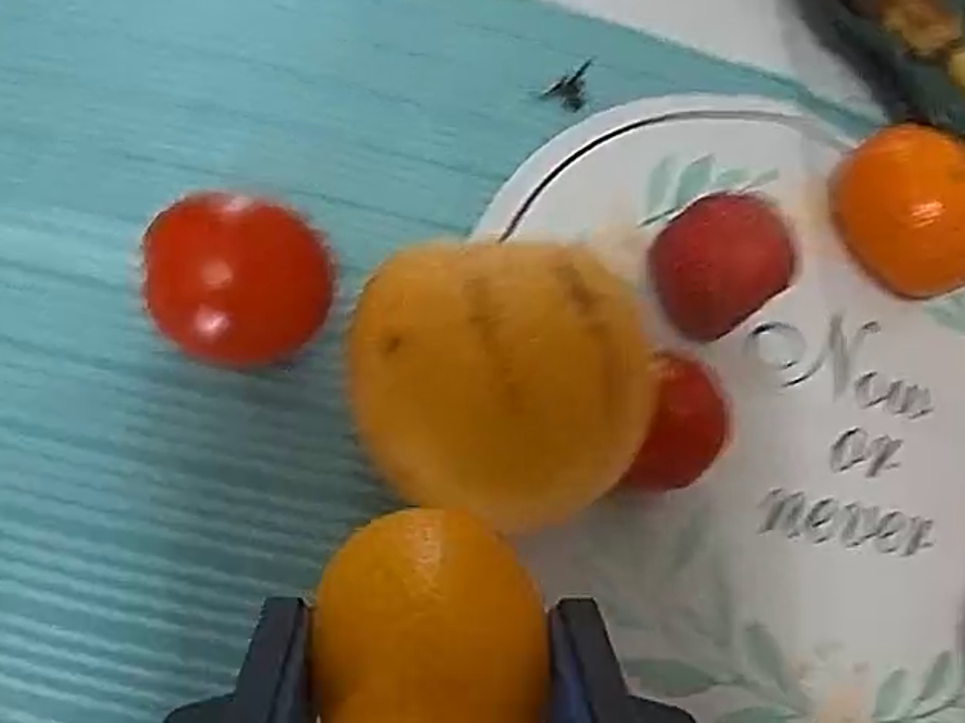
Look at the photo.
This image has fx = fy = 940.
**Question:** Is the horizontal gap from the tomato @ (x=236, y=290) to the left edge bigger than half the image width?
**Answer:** No.

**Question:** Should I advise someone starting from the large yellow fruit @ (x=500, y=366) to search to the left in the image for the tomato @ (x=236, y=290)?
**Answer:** Yes.

